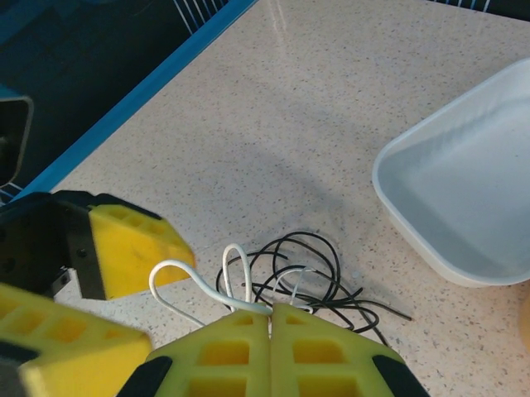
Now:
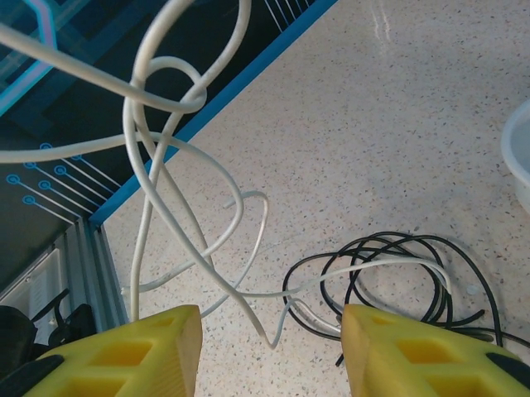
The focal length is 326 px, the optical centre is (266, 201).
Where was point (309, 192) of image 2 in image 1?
[231, 200]
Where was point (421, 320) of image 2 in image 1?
[322, 301]
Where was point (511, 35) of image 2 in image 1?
[379, 77]
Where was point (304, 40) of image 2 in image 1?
[216, 48]
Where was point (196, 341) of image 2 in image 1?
on the gripper
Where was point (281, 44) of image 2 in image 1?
[193, 47]
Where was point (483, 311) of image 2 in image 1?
[361, 288]
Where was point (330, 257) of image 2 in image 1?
[253, 256]
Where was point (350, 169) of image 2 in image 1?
[265, 181]
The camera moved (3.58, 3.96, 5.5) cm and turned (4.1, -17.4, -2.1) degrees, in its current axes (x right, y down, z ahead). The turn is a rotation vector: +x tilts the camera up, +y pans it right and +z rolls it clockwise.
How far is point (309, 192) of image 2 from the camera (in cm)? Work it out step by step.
In image 1: (231, 200)
Lens distortion: small
Without the rotation = (231, 200) rotated by (-4.1, 17.4, 2.1) degrees = (331, 224)
Parallax in y = 224 − 192 = 32 px
Pixels from centre = 224 − 201 = 23 px
Depth = (focal length × move down − pixels from centre × move ahead) / parallax = (326 × 3.96 − 23 × 5.5) / 32 = (1290.96 − 126.5) / 32 = 1164.46 / 32 = 36.4 cm
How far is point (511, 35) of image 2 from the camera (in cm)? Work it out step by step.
In image 1: (379, 77)
Lens distortion: small
Without the rotation = (379, 77) rotated by (-4.1, 17.4, 2.1) degrees = (507, 91)
Parallax in y = 91 − 35 = 56 px
Pixels from centre = 91 − 201 = -110 px
Depth = (focal length × move down − pixels from centre × move ahead) / parallax = (326 × 3.96 − (-110) × 5.5) / 56 = (1290.96 − (-605)) / 56 = 1895.96 / 56 = 33.9 cm
